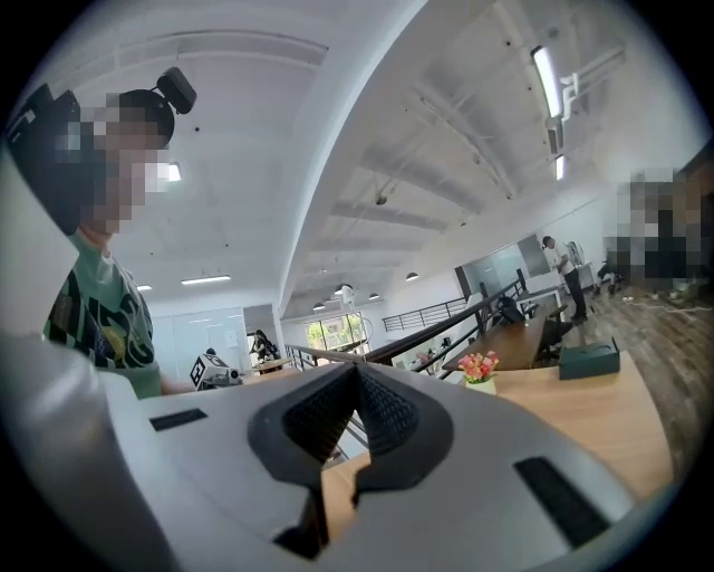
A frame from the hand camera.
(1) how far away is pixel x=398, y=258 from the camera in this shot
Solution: roughly 23.6 feet
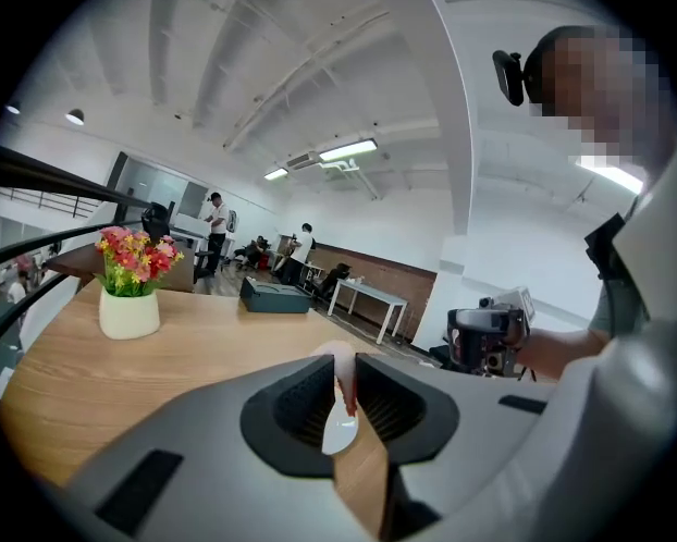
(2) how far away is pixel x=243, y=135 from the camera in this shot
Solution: roughly 10.2 feet
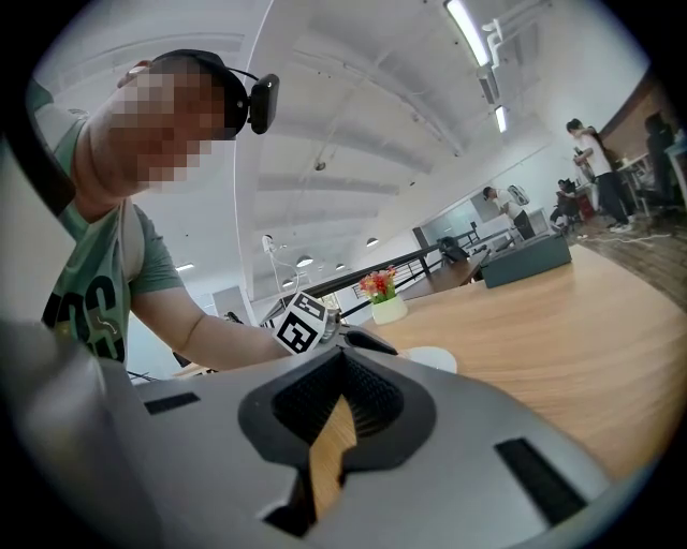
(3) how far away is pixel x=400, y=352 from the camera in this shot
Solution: roughly 1.0 feet
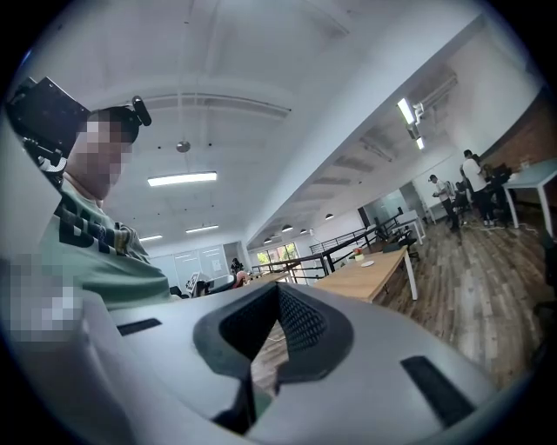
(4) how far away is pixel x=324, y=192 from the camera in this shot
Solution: roughly 23.5 feet
